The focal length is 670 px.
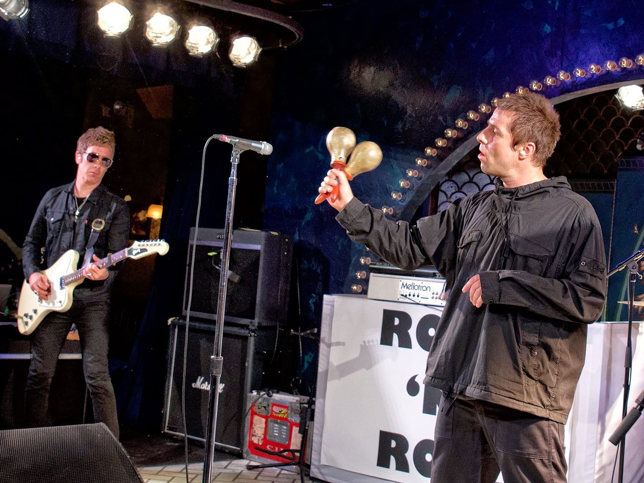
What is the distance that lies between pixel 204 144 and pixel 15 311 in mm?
1820

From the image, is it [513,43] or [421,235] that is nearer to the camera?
[421,235]

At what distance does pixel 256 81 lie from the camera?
5336mm

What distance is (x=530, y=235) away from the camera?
1.99m

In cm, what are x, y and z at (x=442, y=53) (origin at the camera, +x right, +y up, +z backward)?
(83, 129, -455)

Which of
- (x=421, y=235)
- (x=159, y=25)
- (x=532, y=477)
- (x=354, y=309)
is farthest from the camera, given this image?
(x=159, y=25)

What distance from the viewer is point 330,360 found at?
4.00m

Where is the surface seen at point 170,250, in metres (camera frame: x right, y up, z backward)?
(-1.14, -0.07, -5.12)

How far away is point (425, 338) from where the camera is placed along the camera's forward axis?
3656 millimetres

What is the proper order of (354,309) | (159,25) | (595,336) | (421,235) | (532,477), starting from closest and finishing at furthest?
(532,477), (421,235), (595,336), (354,309), (159,25)

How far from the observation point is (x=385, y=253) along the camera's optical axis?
2.16 m

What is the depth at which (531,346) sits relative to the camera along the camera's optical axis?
1.92 m

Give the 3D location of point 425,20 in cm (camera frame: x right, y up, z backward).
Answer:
(72, 154, -465)

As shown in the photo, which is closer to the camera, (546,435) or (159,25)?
(546,435)

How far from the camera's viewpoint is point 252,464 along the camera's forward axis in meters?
4.33

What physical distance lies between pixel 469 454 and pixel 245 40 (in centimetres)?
389

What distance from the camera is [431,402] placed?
142 inches

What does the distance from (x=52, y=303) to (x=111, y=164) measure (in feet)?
3.69

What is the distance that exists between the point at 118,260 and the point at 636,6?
343 centimetres

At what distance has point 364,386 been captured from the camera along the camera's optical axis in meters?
3.83

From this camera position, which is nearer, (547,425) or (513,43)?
(547,425)

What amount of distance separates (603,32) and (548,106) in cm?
221

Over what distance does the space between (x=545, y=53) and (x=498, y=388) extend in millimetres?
2914
